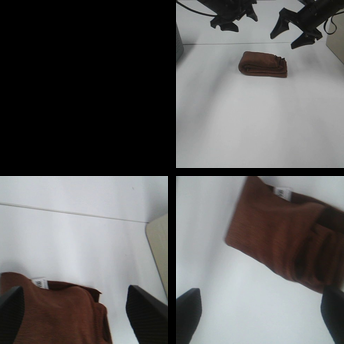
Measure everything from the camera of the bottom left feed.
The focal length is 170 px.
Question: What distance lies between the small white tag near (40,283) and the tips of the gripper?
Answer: Approx. 6.2 inches.

